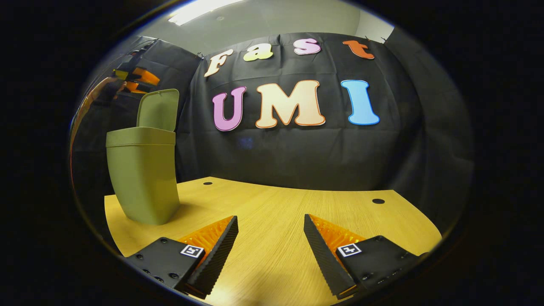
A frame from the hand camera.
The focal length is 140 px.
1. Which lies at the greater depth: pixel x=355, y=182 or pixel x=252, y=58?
Pixel x=252, y=58
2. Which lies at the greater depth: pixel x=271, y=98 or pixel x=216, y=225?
Pixel x=271, y=98
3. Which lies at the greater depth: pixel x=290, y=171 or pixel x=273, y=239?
Pixel x=290, y=171
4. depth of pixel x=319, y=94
0.558 m
